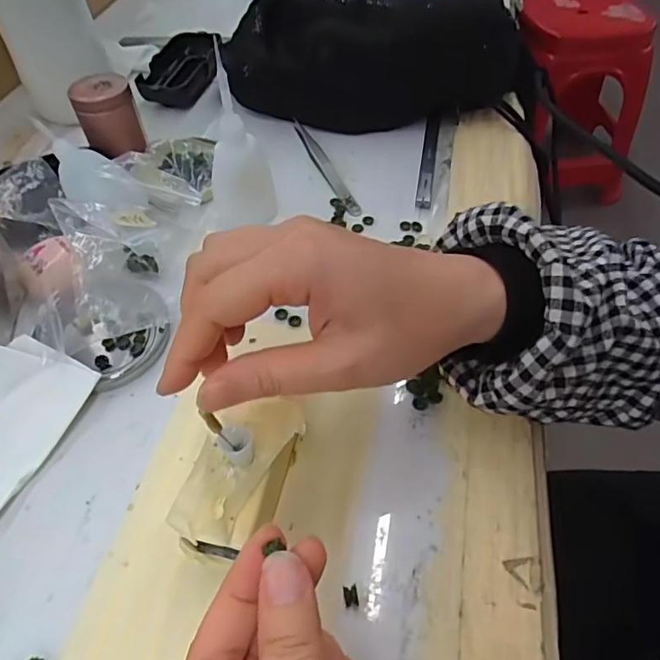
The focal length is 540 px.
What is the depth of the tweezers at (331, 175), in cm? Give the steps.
Opposite edges: (295, 121), (357, 216)
True size parallel to the image plane ≈ 9.1 cm
Size in the image = √((357 − 295)² + (216 − 121)²) = 113 px
Distance = focal length × true size / size in the image = 540 × 9.1 / 113 = 43.5 cm
